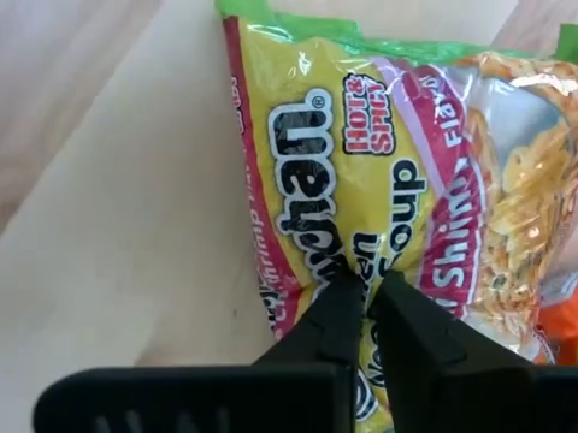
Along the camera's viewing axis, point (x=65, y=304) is 4.4 inches out.
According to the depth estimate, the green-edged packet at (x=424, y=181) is 3.7 inches from the camera.
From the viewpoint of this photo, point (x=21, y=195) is 3.9 inches away.
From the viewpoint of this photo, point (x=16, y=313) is 4.2 inches away.
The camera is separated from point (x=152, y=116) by 4.1 inches.
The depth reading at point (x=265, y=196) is 3.9 inches.
